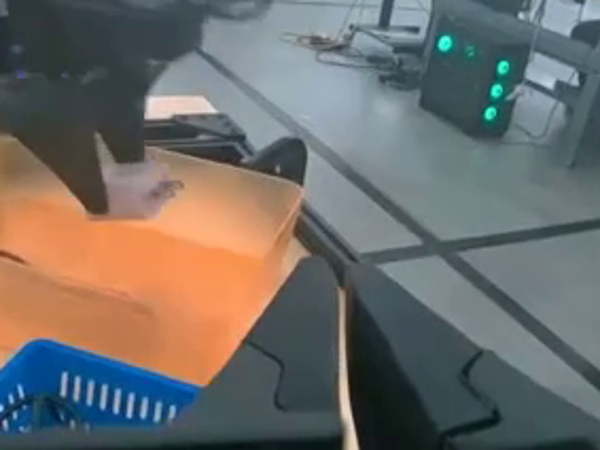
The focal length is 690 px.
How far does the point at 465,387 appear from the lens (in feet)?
0.22

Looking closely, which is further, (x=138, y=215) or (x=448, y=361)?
(x=138, y=215)

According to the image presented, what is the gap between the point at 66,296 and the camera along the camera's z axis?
39.0 centimetres

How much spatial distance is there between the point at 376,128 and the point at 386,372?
3.21m

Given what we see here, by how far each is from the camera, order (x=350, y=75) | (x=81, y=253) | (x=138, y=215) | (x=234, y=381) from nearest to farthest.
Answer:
(x=234, y=381) < (x=138, y=215) < (x=81, y=253) < (x=350, y=75)

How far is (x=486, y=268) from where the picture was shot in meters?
2.21

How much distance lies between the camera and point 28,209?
1.802 feet

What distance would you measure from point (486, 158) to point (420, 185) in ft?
1.84

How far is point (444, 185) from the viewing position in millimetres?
2739

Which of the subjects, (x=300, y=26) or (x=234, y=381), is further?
(x=300, y=26)

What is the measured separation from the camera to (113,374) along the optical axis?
0.33 meters

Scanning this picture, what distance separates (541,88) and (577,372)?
1934 mm

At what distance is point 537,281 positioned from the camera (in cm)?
219.3

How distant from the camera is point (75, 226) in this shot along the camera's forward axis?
540 millimetres

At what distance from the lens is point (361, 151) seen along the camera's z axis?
2935 mm

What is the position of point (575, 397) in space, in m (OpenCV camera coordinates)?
(0.671, 0.419, 1.710)

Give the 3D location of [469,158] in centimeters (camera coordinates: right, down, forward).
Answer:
(75.4, -30.0, 307.7)

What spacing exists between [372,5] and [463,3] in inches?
44.50

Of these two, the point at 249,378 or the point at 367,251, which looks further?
the point at 367,251

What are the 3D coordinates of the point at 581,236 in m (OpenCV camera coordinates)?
(1.028, 0.040, 2.534)

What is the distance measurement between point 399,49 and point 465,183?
157.1 cm

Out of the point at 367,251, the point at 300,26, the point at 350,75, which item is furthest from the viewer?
the point at 300,26

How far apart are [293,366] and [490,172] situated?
3006 mm
